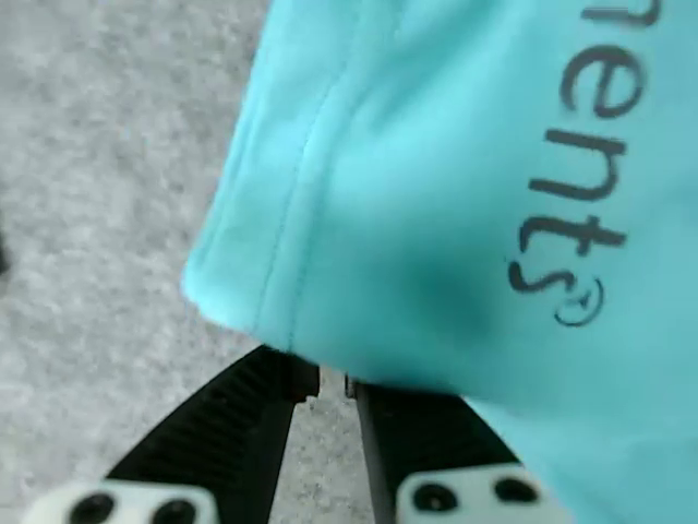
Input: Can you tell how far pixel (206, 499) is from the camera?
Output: Approx. 73 millimeters
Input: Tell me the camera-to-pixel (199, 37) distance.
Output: Approx. 120 millimeters
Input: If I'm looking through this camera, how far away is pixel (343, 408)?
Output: Approx. 173 millimeters
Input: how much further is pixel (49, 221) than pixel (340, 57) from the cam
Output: Approx. 38 millimeters
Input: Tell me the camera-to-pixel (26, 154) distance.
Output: Approx. 134 millimeters
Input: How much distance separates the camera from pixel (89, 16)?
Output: Approx. 118 millimeters
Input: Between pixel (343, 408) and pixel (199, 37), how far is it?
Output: Approx. 124 millimeters
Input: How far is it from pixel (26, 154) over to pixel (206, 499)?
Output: Approx. 108 millimeters
